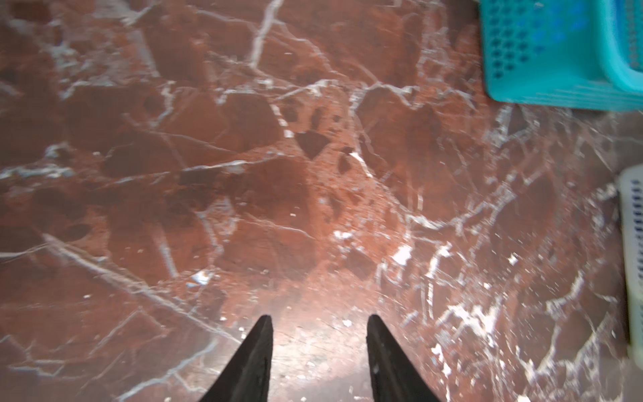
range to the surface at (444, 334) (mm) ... 231
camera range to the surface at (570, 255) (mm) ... 303
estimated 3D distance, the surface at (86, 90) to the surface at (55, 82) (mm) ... 15
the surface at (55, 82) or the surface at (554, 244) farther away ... surface at (554, 244)
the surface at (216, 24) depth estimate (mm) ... 170
